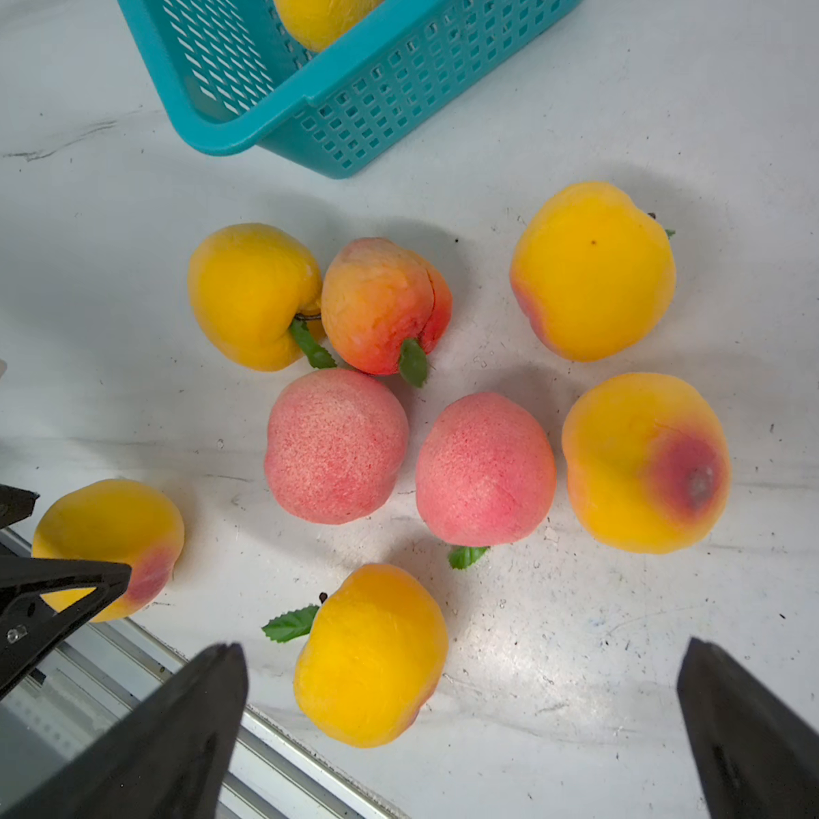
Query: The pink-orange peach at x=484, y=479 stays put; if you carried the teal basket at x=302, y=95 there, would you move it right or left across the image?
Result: right
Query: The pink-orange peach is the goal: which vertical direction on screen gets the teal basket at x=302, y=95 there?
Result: down
